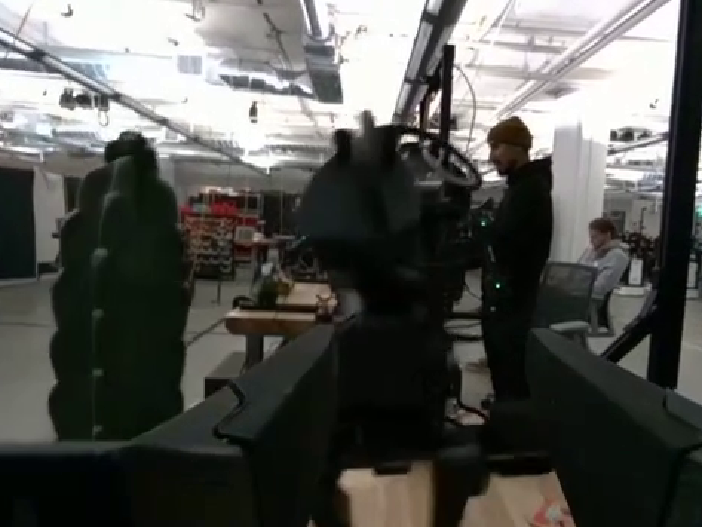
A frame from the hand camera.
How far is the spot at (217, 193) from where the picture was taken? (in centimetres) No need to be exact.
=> 569 cm
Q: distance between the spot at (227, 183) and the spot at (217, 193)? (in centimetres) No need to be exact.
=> 17 cm
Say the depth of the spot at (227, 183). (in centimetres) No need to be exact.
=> 570 cm
